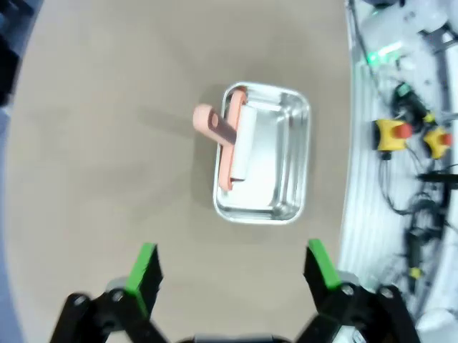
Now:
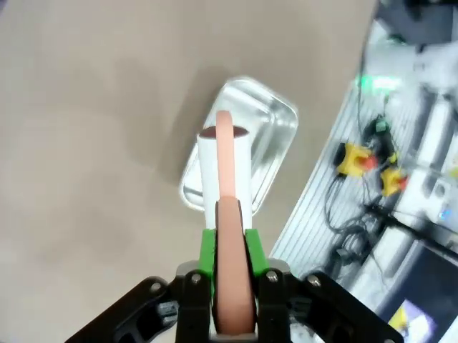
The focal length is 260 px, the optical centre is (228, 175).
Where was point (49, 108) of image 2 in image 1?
[78, 172]
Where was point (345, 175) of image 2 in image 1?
[389, 152]
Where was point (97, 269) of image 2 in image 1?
[164, 314]
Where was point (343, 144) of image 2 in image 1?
[374, 122]
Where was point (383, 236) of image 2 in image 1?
[452, 200]
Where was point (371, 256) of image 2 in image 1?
[447, 225]
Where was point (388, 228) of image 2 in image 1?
[452, 190]
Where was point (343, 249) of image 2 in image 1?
[417, 228]
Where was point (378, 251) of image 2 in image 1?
[452, 217]
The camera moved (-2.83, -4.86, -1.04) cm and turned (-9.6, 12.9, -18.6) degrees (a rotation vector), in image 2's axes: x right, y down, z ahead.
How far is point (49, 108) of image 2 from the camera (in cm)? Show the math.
Match in image 1: (78, 172)
Lens distortion: too large to triangulate
Depth ≈ 28.4 cm
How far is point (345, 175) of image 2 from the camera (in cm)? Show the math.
Match in image 1: (389, 152)
Lens distortion: too large to triangulate
Depth ≈ 67.1 cm
